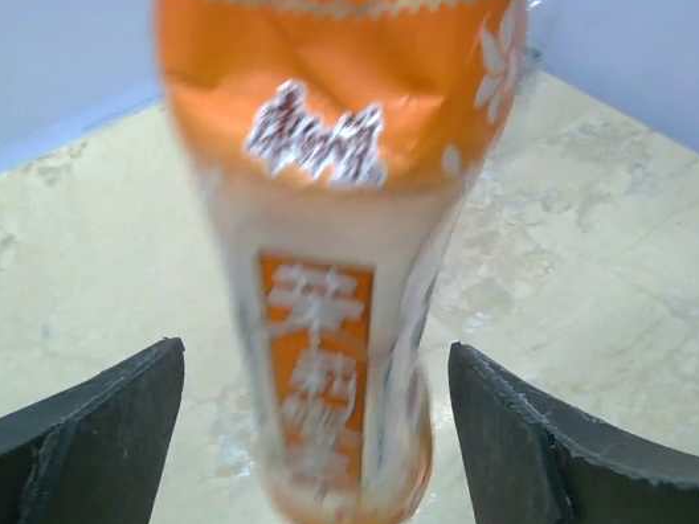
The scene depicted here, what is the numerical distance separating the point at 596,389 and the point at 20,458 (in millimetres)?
436

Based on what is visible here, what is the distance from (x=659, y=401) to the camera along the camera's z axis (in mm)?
415

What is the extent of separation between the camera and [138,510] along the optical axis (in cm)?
11.3

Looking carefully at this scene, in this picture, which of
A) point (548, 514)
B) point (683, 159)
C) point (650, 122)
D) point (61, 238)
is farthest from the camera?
point (650, 122)

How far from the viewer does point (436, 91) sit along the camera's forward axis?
2.62 inches

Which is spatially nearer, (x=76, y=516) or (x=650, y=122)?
(x=76, y=516)

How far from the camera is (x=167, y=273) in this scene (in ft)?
1.607

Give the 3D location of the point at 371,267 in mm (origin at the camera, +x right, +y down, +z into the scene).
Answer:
(3, 1, 76)

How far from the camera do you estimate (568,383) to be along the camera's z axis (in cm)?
42.5

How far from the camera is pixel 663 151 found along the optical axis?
0.599m

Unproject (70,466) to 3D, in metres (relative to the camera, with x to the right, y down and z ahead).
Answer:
(-0.046, 0.034, 0.084)

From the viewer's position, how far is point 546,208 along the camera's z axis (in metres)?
0.543

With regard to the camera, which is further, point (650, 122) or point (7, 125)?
point (650, 122)

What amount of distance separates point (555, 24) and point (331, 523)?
0.705m

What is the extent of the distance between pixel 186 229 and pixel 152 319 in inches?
4.21

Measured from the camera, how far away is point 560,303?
0.472 m

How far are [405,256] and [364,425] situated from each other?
4.7 centimetres

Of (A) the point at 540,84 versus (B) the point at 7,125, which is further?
(A) the point at 540,84

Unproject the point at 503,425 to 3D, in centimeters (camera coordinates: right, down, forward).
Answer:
(3.0, 3.2, 10.0)

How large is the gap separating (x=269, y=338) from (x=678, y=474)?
0.063 metres

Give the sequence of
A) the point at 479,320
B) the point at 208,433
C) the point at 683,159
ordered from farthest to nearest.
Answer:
the point at 683,159 → the point at 479,320 → the point at 208,433

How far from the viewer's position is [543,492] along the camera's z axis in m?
0.081

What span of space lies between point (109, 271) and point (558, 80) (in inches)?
23.49
